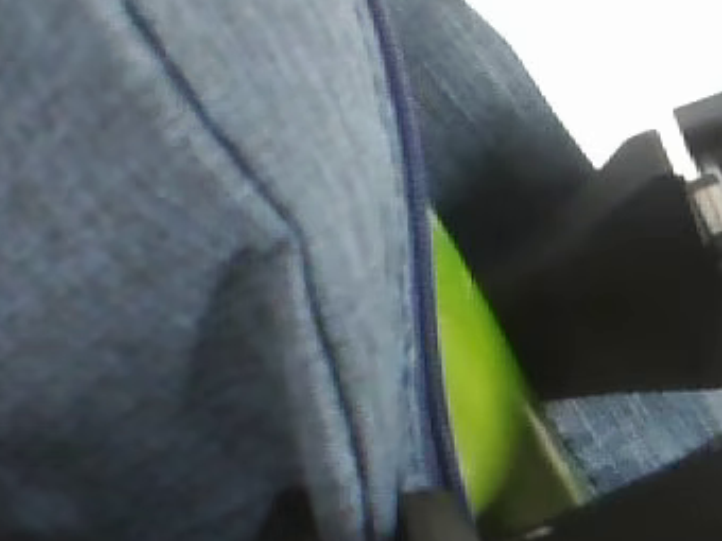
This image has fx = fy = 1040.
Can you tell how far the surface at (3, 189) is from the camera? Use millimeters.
100 millimeters
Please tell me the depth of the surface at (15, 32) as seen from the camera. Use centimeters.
9.4 centimeters
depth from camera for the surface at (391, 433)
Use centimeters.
10.4 centimeters
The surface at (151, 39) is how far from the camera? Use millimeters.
92 millimeters
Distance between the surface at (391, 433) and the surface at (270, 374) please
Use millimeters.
13 millimeters
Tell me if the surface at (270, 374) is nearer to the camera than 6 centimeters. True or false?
false
